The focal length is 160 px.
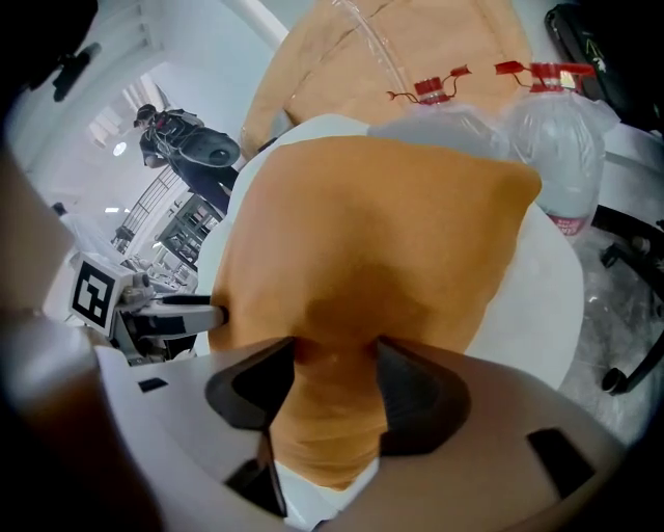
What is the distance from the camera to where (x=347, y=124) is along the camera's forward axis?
25.4 cm

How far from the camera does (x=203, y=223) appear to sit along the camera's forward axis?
6.265 feet

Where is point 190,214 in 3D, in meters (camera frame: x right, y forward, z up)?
(-2.011, 1.719, 0.663)

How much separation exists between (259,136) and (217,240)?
3.574ft

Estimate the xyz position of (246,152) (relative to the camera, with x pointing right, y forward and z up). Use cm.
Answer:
(-87.2, 128.2, 110.8)

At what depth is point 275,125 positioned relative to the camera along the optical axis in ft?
2.424

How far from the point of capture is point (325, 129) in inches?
10.50

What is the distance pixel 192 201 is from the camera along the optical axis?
5.188ft

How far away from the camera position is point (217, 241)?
0.420 metres

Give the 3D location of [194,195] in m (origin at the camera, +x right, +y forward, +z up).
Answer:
(-1.798, 1.563, 0.855)

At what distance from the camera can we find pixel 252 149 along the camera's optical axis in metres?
1.173

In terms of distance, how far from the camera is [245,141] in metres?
1.135

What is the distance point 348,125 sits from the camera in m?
0.253
